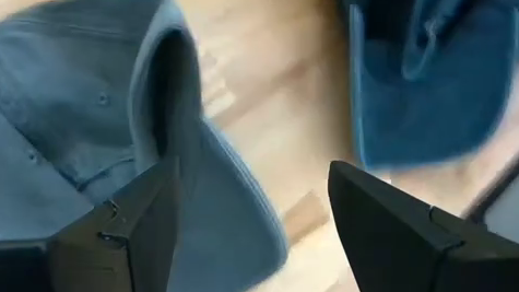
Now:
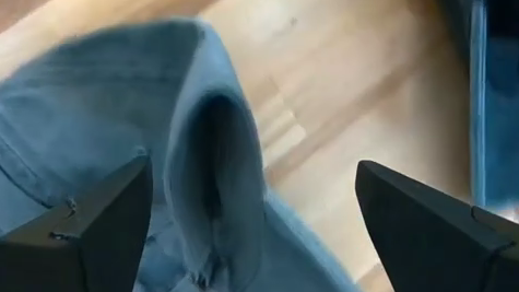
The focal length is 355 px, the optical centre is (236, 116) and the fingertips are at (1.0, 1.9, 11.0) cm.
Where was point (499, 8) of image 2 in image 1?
[375, 17]
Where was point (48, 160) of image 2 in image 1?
[29, 92]
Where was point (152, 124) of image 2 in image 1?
[114, 76]
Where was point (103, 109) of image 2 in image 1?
[76, 59]
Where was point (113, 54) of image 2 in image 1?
[87, 15]
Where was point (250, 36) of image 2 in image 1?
[194, 18]
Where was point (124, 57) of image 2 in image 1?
[96, 19]
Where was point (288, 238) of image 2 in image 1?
[221, 157]
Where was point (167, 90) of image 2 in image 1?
[130, 48]
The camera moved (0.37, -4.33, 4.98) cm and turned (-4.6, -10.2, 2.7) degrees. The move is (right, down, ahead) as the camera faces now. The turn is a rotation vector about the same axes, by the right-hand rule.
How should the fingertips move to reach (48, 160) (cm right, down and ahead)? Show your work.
Same point in image 1: (29, 92)
Lens distortion: small
Without the rotation = (29, 92) rotated by (4.6, 10.2, -2.7) degrees = (104, 74)
Parallax in y = 74 − 160 = -86 px
Pixels from centre = 74 − 116 = -42 px
Depth = (focal length × move down − pixels from centre × move ahead) ÷ parallax = (355 × (-4.33) − (-42) × 4.98) ÷ (-86) = (-1537.15 − (-209.16)) ÷ (-86) = -1327.99 ÷ (-86) = 15.4 cm
Right of the camera = (x − centre x) × depth ÷ focal length = (48 − 236) × 15.4 ÷ 355 = -8.2 cm
Down from the camera = (y − centre y) × depth ÷ focal length = (160 − 116) × 15.4 ÷ 355 = 1.9 cm
Offset = (right, down, depth) − fingertips = (-8.2, 1.9, 15.4) − (1.0, 1.9, 11.0) = (-9.2, 0.0, 4.4) cm
Would closing now pinch that exact spot? no
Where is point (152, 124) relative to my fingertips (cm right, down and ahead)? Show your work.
Same point in image 1: (114, 76)
Lens distortion: small
Without the rotation = (114, 76) rotated by (4.6, 10.2, -2.7) degrees = (178, 53)
Parallax in y = 53 − 124 = -71 px
Pixels from centre = 53 − 116 = -63 px
Depth = (focal length × move down − pixels from centre × move ahead) ÷ parallax = (355 × (-4.33) − (-63) × 4.98) ÷ (-71) = (-1537.15 − (-313.74)) ÷ (-71) = -1223.41 ÷ (-71) = 17.2 cm
Right of the camera = (x − centre x) × depth ÷ focal length = (152 − 236) × 17.2 ÷ 355 = -4.1 cm
Down from the camera = (y − centre y) × depth ÷ focal length = (124 − 116) × 17.2 ÷ 355 = 0.4 cm
Offset = (right, down, depth) − fingertips = (-4.1, 0.4, 17.2) − (1.0, 1.9, 11.0) = (-5.1, -1.5, 6.2) cm
Would closing now pinch that exact spot? no
